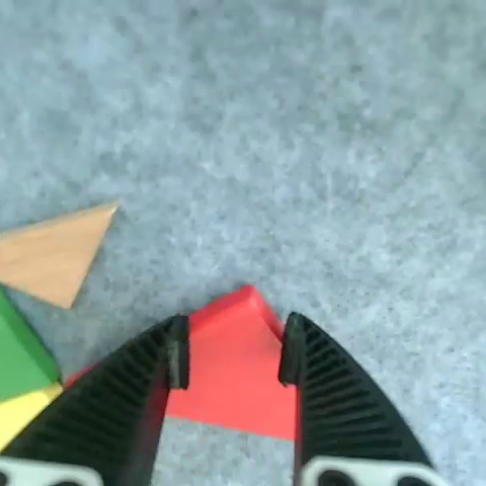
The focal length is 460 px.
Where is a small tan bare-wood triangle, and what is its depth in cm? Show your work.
Pixel: (42, 258)
Endpoints: (30, 224), (52, 302)
Span in pixels = sqrt((52 - 30)**2 + (302 - 224)**2) = 81 px
Physical span ~ 2.2 cm
Depth = focal length * physical span / span in pixels = 460 * 2.2 / 81 = 12.5 cm
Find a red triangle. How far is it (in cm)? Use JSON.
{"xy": [235, 392], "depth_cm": 13.2}
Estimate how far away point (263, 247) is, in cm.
12.2
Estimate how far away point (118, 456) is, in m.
0.079
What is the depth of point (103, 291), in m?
0.131
